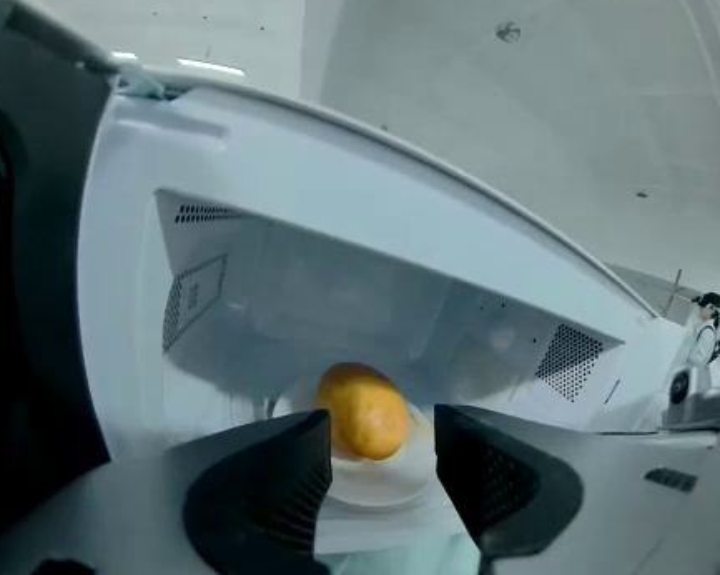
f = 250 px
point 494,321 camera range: 27 cm.
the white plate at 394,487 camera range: 17 cm.
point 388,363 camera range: 38 cm.
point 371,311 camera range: 38 cm.
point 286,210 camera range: 7 cm.
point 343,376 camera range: 19 cm.
